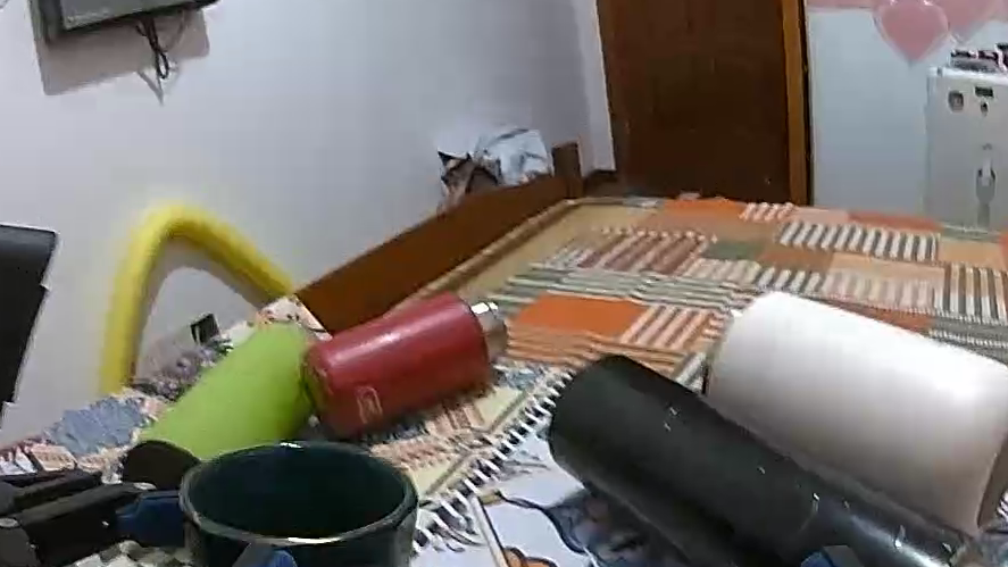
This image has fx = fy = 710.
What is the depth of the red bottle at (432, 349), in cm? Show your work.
True size ≈ 12.8 cm
Endpoints: (313, 398), (503, 321)
Size in pixels = sqrt((503 - 313)^2 + (398 - 321)^2) = 205 px
Distance = focal length * true size / size in pixels = 710 * 12.8 / 205 = 44.3 cm
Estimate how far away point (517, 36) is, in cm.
237.9
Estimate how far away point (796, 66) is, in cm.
188.7
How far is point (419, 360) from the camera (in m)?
0.414
